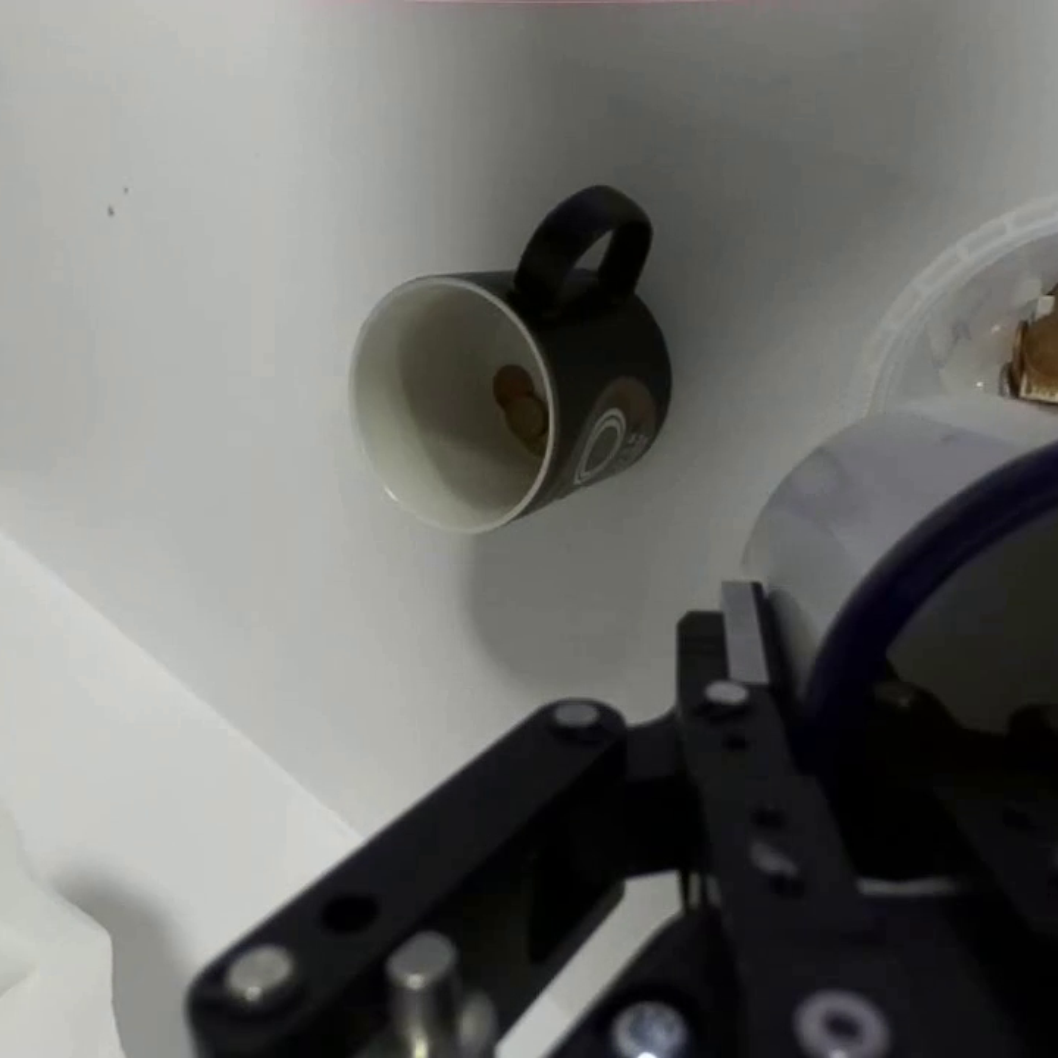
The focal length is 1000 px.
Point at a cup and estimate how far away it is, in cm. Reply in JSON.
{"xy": [472, 347], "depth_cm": 41.4}
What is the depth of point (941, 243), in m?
0.333
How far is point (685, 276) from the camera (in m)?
0.383
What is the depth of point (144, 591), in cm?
61.6
